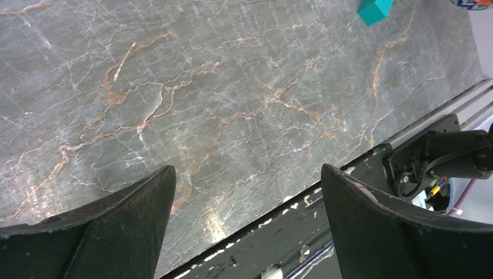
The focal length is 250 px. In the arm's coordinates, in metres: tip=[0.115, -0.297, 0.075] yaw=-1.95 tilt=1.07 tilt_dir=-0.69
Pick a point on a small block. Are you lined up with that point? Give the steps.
Small block: at (367, 13)
Going straight down, the gripper lands at: (208, 170)
Offset right in the picture ≈ 0.196 m
Offset up in the picture ≈ 0.190 m
Picture right, in the arm's axes = (cos(yaw), sin(yaw)) = (cos(-1.95), sin(-1.95)) = (-0.370, -0.929)
Picture up, in the arm's axes = (-sin(yaw), cos(yaw)) = (0.929, -0.370)
Move = offset right · picture right + offset up · picture up = 0.196 · (-0.370, -0.929) + 0.190 · (0.929, -0.370) = (0.104, -0.252) m
Goal = tip + move = (0.115, -0.297) + (0.104, -0.252) = (0.219, -0.549) m
Length of the move = √(0.104² + (-0.252)²) = 0.273 m
Lined up (within 0.02 m)? 0.273 ≥ 0.02, so no
